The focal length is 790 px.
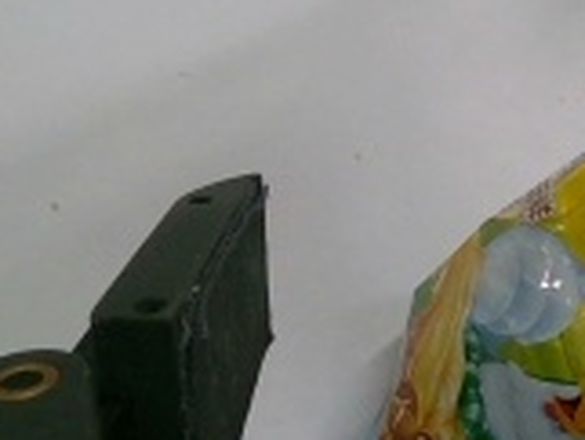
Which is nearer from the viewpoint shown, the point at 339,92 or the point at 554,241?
the point at 554,241

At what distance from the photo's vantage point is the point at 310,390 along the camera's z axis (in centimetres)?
21.7

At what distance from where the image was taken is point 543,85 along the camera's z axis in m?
0.305

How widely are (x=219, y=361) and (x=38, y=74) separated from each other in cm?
18.2

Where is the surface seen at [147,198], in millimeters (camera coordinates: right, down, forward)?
(-41, -6, 234)

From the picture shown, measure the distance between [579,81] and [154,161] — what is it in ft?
0.583

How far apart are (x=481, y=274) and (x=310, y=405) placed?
0.070 meters

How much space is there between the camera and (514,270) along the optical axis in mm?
162

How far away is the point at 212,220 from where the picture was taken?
0.320ft

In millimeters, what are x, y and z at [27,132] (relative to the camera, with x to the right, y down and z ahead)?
(-74, -25, 235)

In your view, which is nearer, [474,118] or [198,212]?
[198,212]

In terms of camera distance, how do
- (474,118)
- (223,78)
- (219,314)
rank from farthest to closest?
(474,118)
(223,78)
(219,314)

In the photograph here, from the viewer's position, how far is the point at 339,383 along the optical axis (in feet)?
0.723

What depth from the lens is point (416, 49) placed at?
295 millimetres

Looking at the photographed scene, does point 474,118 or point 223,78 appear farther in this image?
point 474,118

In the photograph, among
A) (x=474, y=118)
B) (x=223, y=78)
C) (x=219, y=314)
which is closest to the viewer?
(x=219, y=314)

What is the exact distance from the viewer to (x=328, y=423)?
0.699ft

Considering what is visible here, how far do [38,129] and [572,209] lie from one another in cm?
15.4

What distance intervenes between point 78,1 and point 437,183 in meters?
0.130

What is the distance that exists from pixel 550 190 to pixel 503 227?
1.3 cm

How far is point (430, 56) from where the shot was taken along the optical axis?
0.295 meters

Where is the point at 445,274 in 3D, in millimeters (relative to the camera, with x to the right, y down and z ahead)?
(37, 13, 188)

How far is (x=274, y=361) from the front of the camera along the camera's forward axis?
21.9 cm
